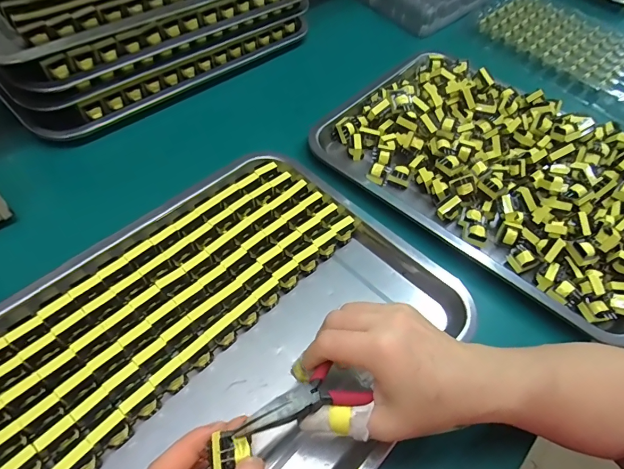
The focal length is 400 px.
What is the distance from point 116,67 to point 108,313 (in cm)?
28.3

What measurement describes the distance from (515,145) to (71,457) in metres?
0.511

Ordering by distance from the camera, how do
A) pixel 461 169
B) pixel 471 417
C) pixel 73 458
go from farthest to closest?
pixel 461 169
pixel 73 458
pixel 471 417

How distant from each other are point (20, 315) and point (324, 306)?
25.3 centimetres

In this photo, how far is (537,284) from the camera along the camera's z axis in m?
0.382

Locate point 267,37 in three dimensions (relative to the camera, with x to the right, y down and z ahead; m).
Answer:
(-0.060, -0.271, 0.571)

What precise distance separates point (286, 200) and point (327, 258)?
72 mm

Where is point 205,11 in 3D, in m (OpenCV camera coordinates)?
(-0.125, -0.262, 0.495)

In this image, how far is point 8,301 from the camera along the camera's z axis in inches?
13.67

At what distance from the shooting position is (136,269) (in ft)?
1.139

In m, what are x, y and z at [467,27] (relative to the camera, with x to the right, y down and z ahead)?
(0.251, -0.330, 0.645)

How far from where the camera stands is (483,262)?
376 millimetres

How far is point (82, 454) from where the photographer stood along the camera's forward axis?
266 mm

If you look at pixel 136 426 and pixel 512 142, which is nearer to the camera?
pixel 136 426

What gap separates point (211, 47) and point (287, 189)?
9.73 inches

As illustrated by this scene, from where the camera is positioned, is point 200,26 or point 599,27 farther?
point 599,27

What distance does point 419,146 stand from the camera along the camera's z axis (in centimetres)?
44.9

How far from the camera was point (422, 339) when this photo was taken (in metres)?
0.241

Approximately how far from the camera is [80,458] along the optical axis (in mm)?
265

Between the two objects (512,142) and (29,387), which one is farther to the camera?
(512,142)

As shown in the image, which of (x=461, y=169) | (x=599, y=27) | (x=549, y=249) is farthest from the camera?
(x=599, y=27)

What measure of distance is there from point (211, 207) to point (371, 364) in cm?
23.0

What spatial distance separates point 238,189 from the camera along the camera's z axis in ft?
1.345
